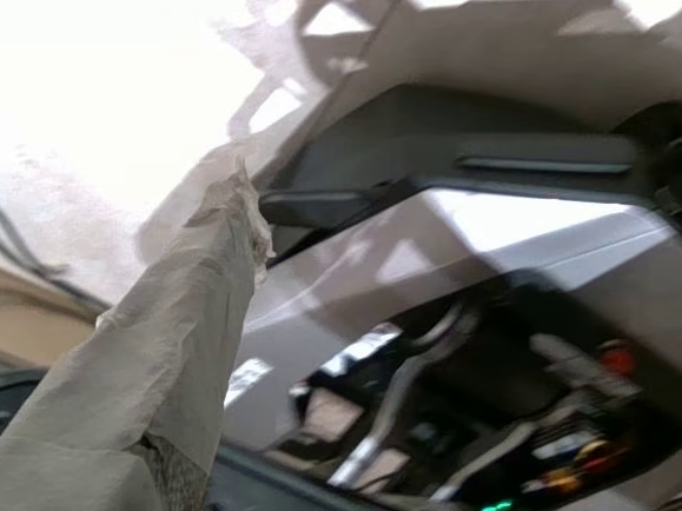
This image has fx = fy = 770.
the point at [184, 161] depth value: 870 millimetres
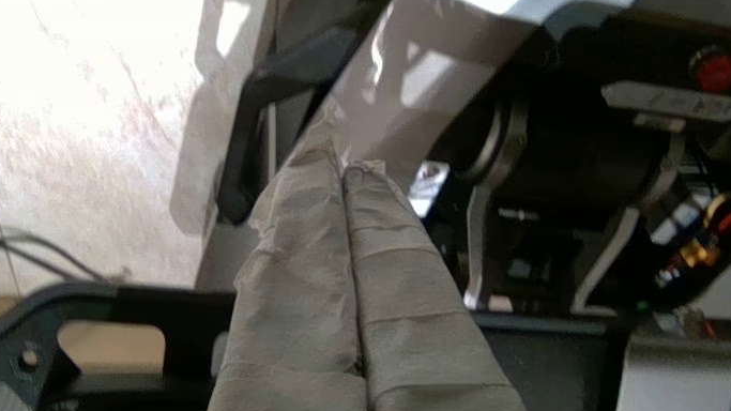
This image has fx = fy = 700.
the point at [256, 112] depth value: 476 millimetres
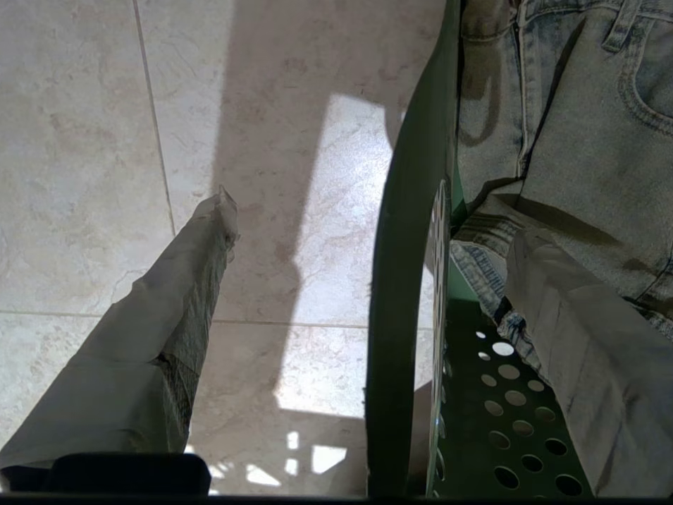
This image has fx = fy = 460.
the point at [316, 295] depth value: 483 millimetres
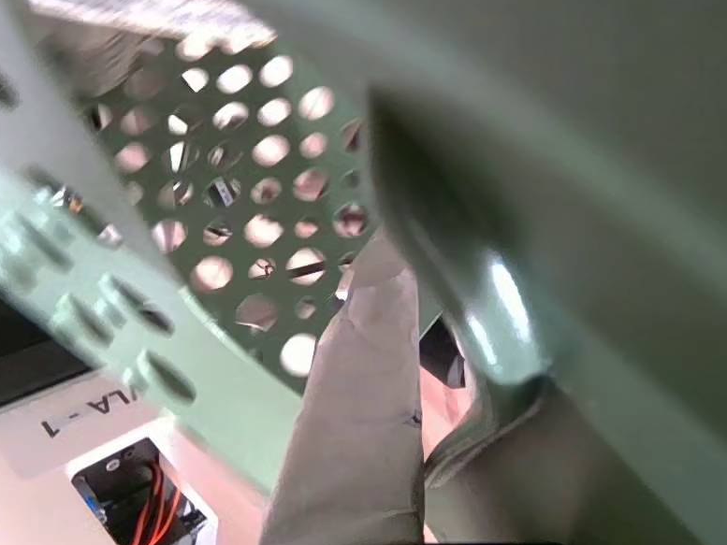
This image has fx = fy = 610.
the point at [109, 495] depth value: 385 millimetres
